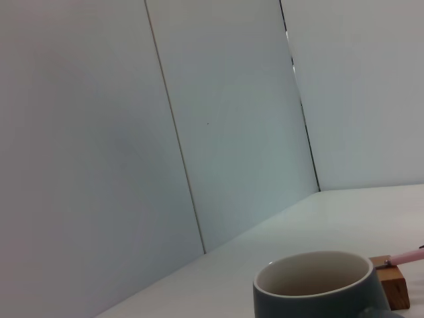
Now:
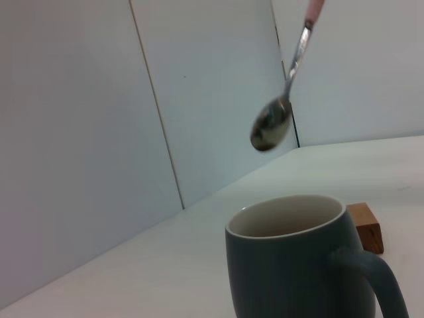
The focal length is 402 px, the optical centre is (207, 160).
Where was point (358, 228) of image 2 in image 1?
[383, 283]
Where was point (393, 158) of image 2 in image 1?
[416, 207]
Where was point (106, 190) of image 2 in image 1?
[131, 235]
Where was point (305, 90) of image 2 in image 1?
[324, 136]
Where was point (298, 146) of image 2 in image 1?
[318, 190]
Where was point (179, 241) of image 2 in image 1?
[201, 289]
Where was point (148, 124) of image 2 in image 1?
[172, 170]
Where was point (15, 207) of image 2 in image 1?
[45, 253]
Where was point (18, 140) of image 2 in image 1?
[51, 187]
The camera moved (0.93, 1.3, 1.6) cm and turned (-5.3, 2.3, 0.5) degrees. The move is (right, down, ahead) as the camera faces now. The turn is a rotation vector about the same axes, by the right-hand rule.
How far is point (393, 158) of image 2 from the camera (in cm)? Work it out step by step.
Same point in image 1: (416, 207)
Lens distortion: small
With the camera's turn undone = (416, 207) rotated by (5.3, -2.3, -0.5) degrees = (395, 167)
Parallax in y = 167 − 158 = 9 px, too small to triangulate
Depth by eye ≈ 64.8 cm
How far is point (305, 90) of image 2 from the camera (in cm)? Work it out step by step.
Same point in image 1: (324, 136)
Lens distortion: small
With the camera's turn undone = (324, 136) rotated by (5.3, -2.3, -0.5) degrees = (307, 98)
Parallax in y = 98 − 90 = 8 px, too small to triangulate
Depth by eye ≈ 87.2 cm
